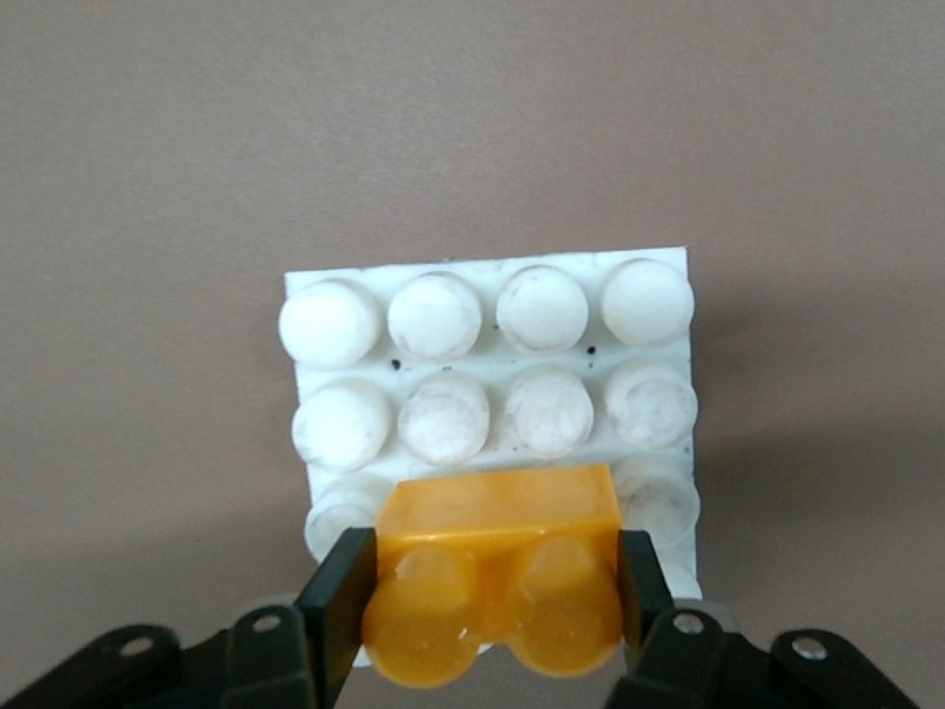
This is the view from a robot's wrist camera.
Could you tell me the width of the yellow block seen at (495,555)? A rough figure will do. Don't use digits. Five centimetres
